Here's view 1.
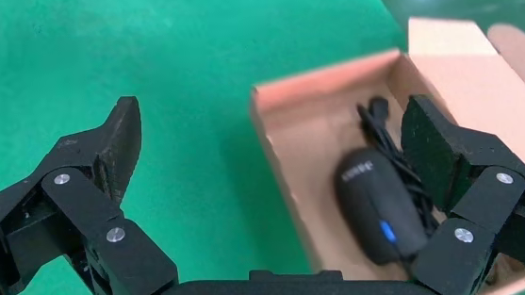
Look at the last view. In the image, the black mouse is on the right.
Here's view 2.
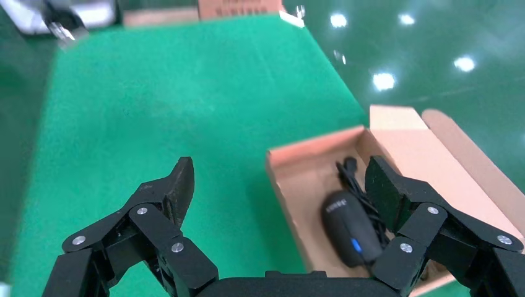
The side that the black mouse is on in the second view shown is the right.
